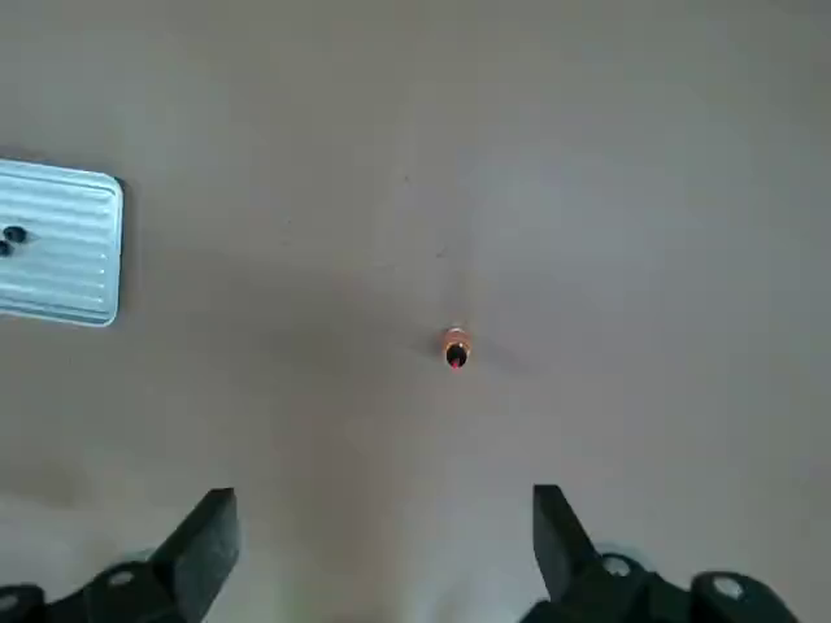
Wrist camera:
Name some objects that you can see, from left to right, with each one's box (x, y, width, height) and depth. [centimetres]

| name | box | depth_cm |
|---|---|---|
| light blue tray | [0, 160, 123, 166] | 66.0 |
| small black object | [3, 226, 24, 18] | 65.4 |
| small orange cylinder | [443, 327, 28, 43] | 56.7 |
| small black object | [445, 344, 22, 25] | 56.1 |

